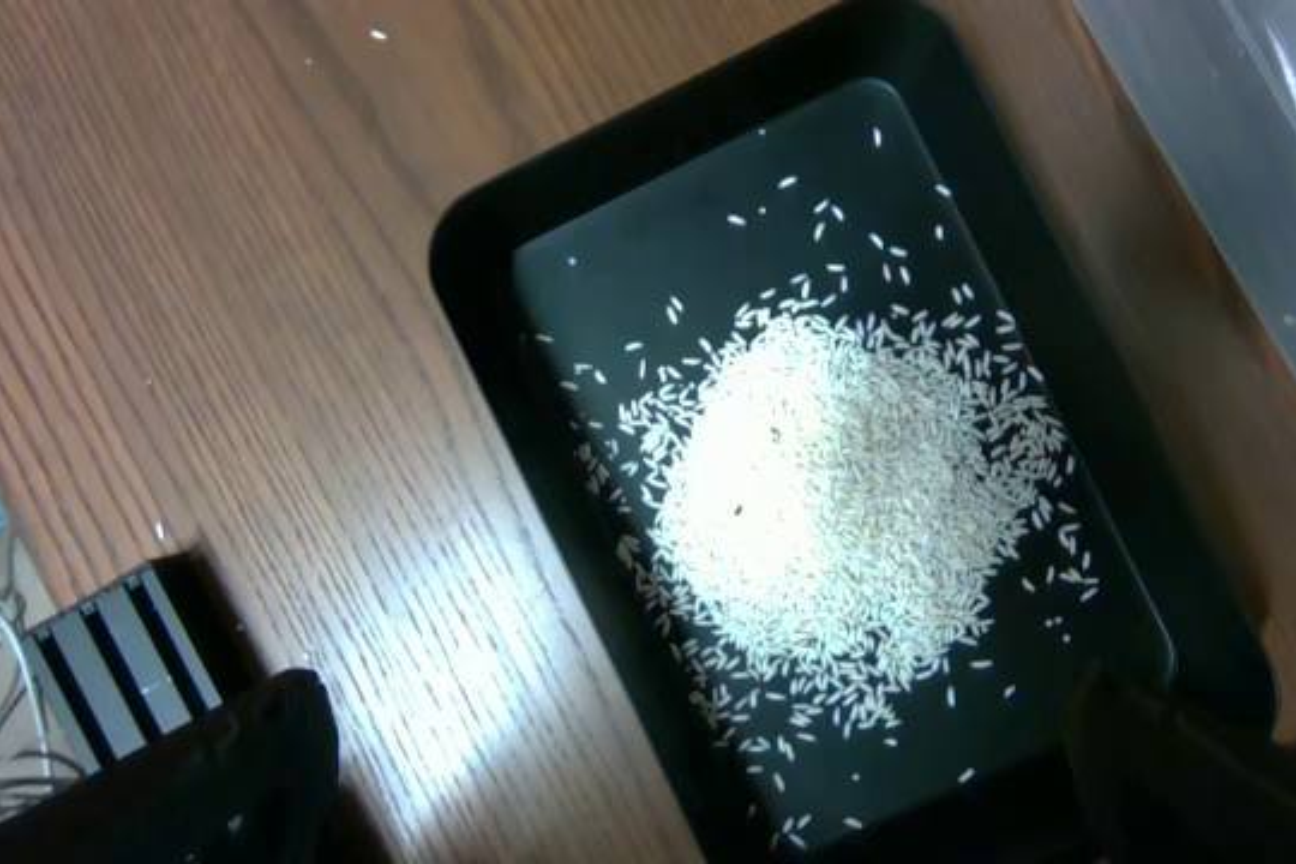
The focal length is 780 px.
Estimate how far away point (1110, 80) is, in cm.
27.9
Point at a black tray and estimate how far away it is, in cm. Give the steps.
Pixel: (589, 236)
Endpoints: (588, 609), (1112, 352)
Span in pixels = √((1112 - 588)² + (609 - 352)²) = 584 px
Real span ≈ 19.7 cm
Distance from the camera = focal length × real span / span in pixels = 780 × 19.7 / 584 = 26.3 cm
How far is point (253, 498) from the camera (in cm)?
29.8
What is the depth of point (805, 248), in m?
0.282
